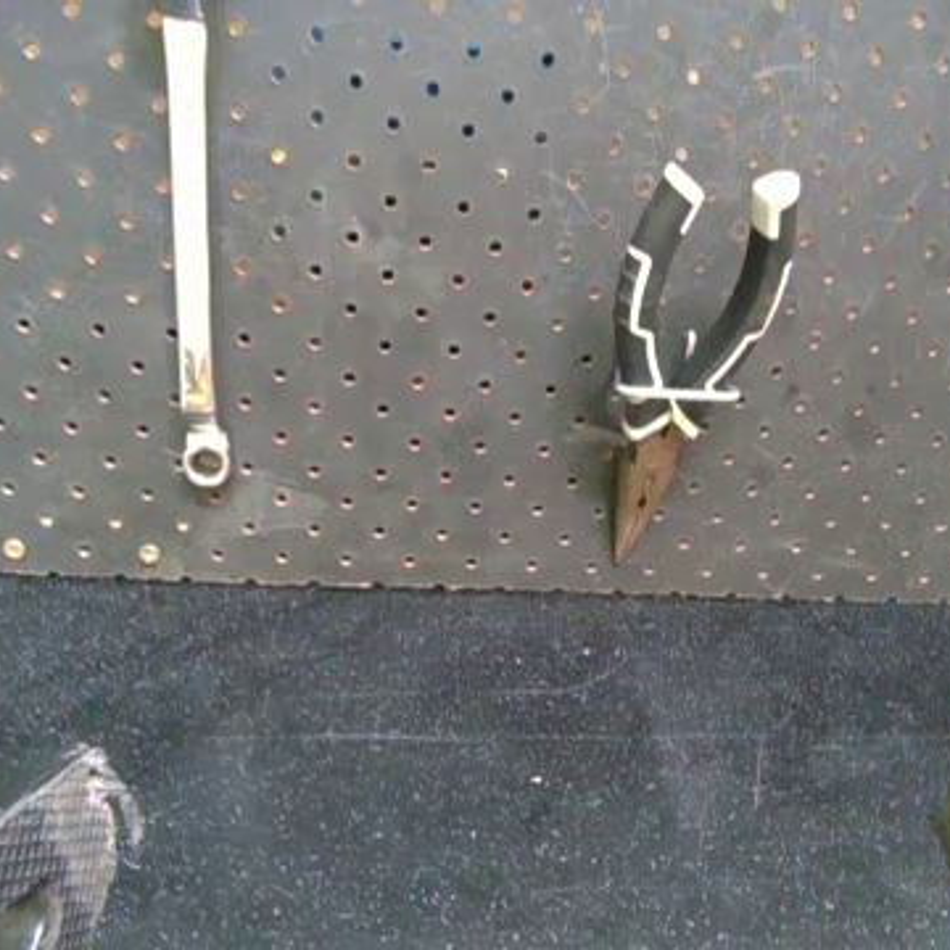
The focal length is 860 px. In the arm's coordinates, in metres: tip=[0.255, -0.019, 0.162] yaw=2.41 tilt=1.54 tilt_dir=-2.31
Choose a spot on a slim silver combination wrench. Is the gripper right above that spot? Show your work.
Slim silver combination wrench: at (191, 238)
Going straight down, the gripper lands: below the image
Gap right in the image ≈ -0.128 m
Gap up in the image ≈ 0.236 m
Image right, in the arm's axes = (cos(yaw), sin(yaw)) = (cos(2.41), sin(2.41)) = (-0.744, 0.668)
Image up, in the arm's axes = (-sin(yaw), cos(yaw)) = (-0.668, -0.744)
Move = gap right × image right + gap up × image up = -0.128 × (-0.744, 0.668) + 0.236 × (-0.668, -0.744) = (-0.062, -0.261) m
New position = tip + move = (0.255, -0.019) + (-0.062, -0.261) = (0.193, -0.280) m
Length of the move = √((-0.062)² + (-0.261)²) = 0.268 m
Lined up (within 0.02 m)? 0.268 ≥ 0.02, so no
